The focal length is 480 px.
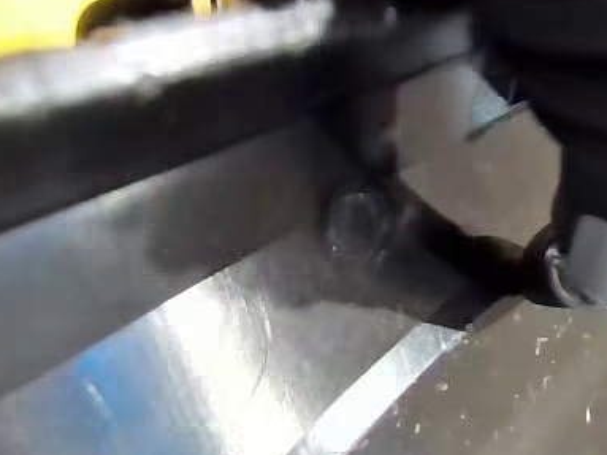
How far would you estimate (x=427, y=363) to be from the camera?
0.129 metres

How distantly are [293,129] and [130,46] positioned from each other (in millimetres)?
97

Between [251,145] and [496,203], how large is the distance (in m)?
0.071

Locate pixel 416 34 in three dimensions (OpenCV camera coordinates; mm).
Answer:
(14, -25, 62)

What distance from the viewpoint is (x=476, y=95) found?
0.451 feet

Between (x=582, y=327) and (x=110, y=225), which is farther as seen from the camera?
(x=582, y=327)

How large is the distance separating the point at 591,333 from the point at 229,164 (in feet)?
0.333

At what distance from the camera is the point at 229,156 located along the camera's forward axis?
0.109 meters

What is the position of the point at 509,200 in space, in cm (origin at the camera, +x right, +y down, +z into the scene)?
(5.9, -0.8, 13.4)

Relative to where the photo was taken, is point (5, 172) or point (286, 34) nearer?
point (5, 172)

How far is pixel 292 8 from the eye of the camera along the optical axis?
0.068 metres

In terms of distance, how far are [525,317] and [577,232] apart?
57 mm

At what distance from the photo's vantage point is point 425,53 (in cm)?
6.0

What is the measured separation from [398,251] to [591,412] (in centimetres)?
7.2

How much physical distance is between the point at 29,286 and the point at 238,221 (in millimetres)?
54

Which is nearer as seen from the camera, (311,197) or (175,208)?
(175,208)

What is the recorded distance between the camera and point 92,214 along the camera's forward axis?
0.080m

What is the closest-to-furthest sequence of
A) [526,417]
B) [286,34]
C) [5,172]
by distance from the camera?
[5,172] → [286,34] → [526,417]

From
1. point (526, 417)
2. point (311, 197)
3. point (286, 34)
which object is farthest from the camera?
point (311, 197)

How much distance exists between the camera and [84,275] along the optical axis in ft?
0.315

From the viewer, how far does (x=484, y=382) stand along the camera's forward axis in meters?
0.108

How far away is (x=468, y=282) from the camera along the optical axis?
0.439 ft

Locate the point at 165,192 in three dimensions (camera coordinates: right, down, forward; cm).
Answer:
(-2.5, -0.6, 9.1)
